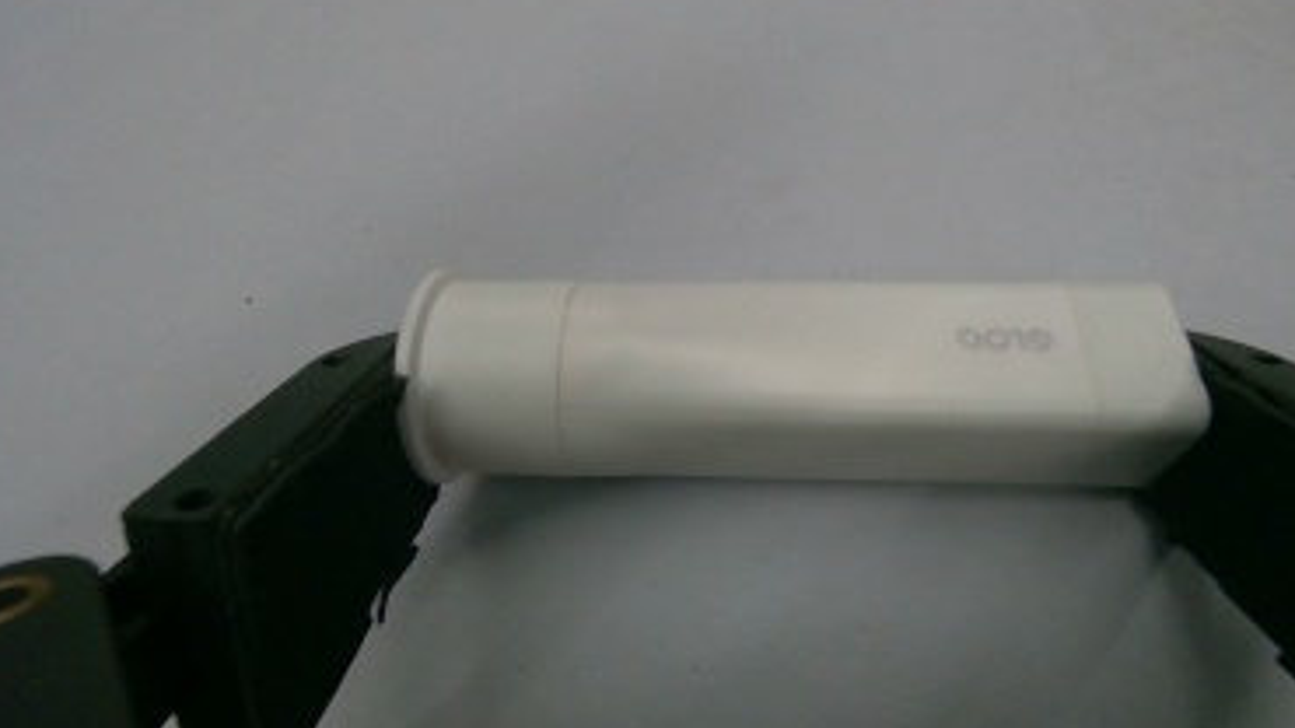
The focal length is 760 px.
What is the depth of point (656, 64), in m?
0.137
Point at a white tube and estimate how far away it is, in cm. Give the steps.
Position in the image: (887, 383)
Edges: (407, 375), (1198, 384)
Apparent size = √((1198 − 407)² + (384 − 375)²) = 791 px
True size ≈ 8.0 cm
Depth = focal length × true size ÷ apparent size = 760 × 8.0 ÷ 791 = 7.7 cm
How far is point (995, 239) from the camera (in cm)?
11.4
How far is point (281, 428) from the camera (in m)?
0.067
